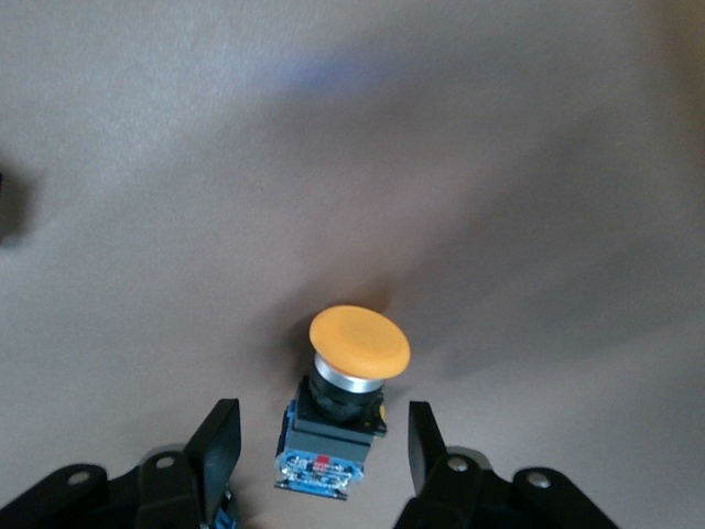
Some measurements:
Compute the depth of point (661,323) in camera coordinates. Answer in m. Roughly is fine.

0.18 metres

Compute the depth of point (465,36) in camera coordinates. Answer in m. Roughly is fine.

0.14 metres

distance from point (608,90) to point (578,303), in m? Roughly is fine.

0.08 metres

What distance separates point (49,169) from the camera, in m? Roughly is fine.

0.15 metres

